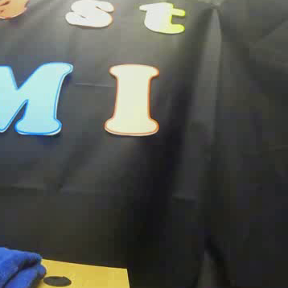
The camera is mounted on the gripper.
Operator: I'd like the distance from the camera to the point at (242,175).
A: 66 cm B: 106 cm C: 275 cm D: 171 cm
Robot: A
Operator: Need depth of the point at (46,124) from the camera.
A: 117 cm B: 74 cm
Robot: B
Operator: Find the depth of the point at (187,262).
A: 70 cm B: 32 cm
Robot: A
Operator: How far from the camera would you say the point at (6,60) is?
A: 78 cm B: 170 cm
Robot: A
